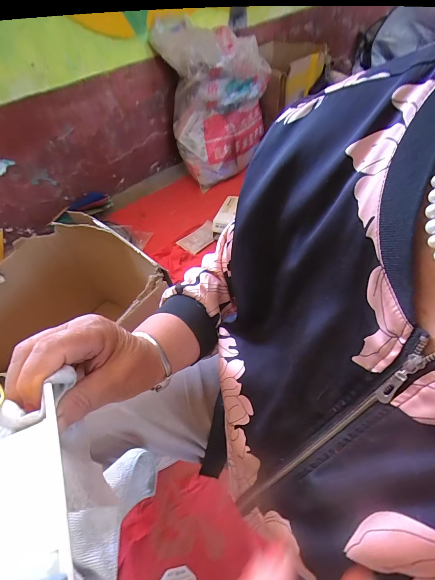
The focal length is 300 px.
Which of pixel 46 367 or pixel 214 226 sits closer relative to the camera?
pixel 46 367

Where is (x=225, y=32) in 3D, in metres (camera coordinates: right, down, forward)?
(0.031, -0.981, 1.126)

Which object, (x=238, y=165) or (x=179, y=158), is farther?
(x=179, y=158)

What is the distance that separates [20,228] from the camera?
1.43 meters

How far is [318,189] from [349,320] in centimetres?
9.2

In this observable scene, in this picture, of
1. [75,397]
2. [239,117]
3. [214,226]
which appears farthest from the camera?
[239,117]

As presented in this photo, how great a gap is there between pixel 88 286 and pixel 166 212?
578mm

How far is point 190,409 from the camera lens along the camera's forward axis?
0.41 meters

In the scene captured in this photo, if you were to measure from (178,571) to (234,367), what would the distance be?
0.61m

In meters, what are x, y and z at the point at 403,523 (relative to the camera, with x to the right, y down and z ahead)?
(0.111, 0.139, 0.176)

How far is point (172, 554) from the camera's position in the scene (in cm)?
63.8

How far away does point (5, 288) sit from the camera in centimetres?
80.5

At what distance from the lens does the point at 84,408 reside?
0.19 meters

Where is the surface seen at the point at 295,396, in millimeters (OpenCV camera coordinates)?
(61, 84, 234)

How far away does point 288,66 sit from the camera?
1.51m

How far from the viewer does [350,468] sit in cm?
20.5

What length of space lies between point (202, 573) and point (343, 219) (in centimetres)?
77.0

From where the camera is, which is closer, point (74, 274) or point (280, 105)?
point (74, 274)

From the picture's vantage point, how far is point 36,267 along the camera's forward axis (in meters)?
0.85

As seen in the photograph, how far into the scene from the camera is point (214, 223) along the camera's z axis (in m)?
1.18

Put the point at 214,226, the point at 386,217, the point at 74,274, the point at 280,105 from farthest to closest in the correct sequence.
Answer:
1. the point at 280,105
2. the point at 214,226
3. the point at 74,274
4. the point at 386,217

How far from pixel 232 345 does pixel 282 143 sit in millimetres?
193

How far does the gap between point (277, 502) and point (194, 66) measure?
1.29 m
